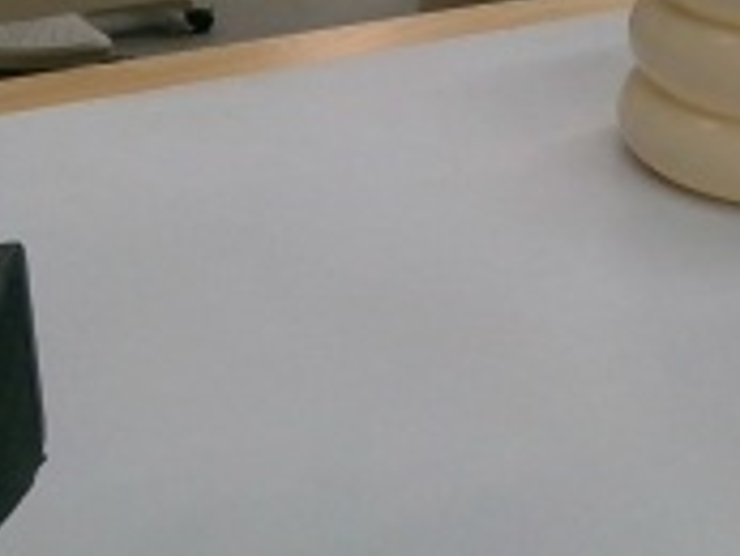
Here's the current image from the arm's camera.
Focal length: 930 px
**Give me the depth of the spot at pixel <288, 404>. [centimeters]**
25.3 centimeters

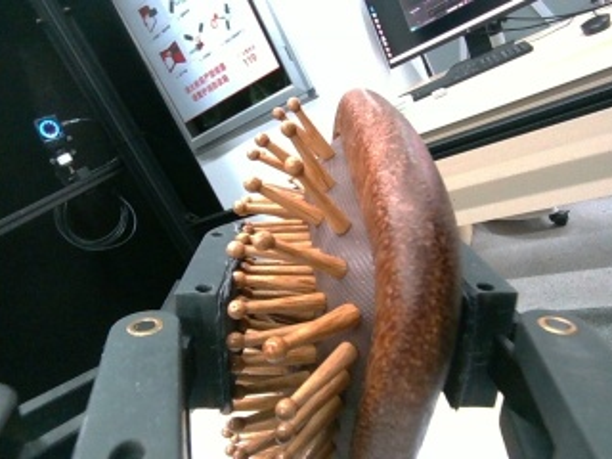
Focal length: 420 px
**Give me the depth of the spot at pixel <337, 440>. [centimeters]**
8.8 centimeters

